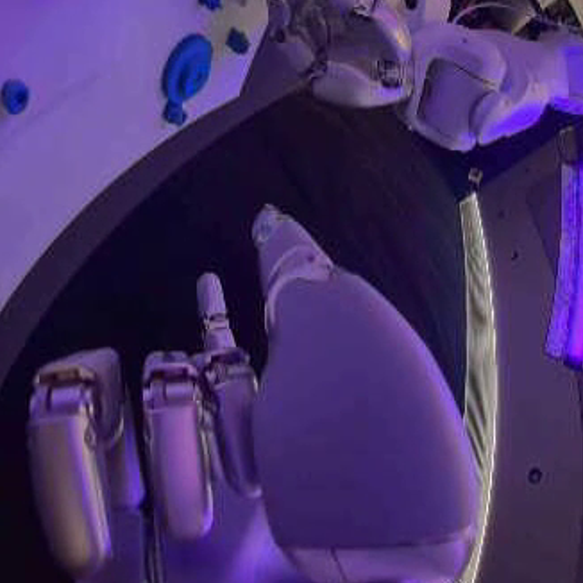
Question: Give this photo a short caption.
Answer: Robot hand under purple light

Question: Please determine how far apart the surface at column 417, row 256 and the point at pixel column 186, row 70 are. (in mm)
Answer: 1351 mm

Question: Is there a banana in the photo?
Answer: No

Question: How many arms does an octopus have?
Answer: Eight

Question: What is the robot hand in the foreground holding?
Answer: Nothing

